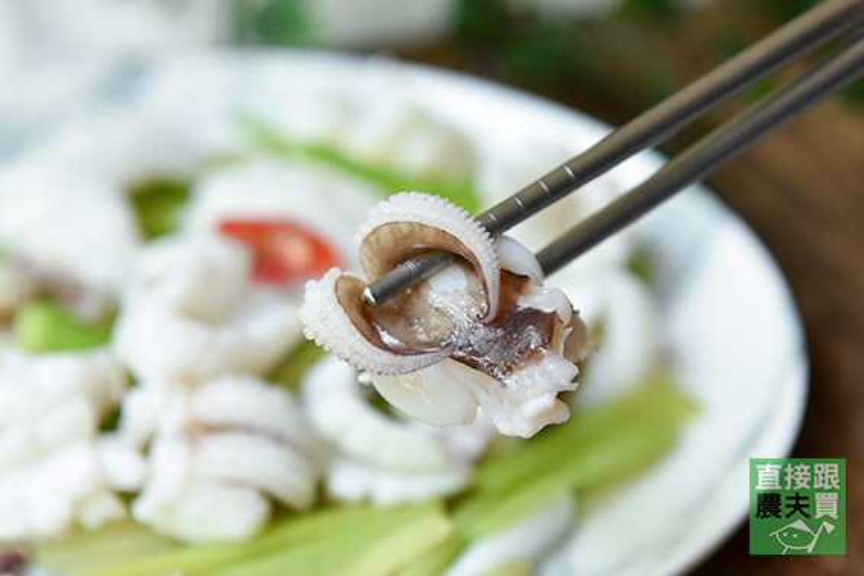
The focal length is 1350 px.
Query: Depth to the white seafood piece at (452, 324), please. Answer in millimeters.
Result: 175 mm.
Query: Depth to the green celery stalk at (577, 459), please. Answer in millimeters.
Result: 235 mm.
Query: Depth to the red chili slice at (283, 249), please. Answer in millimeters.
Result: 272 mm.
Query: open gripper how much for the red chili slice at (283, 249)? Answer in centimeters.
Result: 1.3 cm.
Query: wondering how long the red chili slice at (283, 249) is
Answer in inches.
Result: 1.0 in.
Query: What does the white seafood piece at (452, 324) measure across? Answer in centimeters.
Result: 3.5 cm.
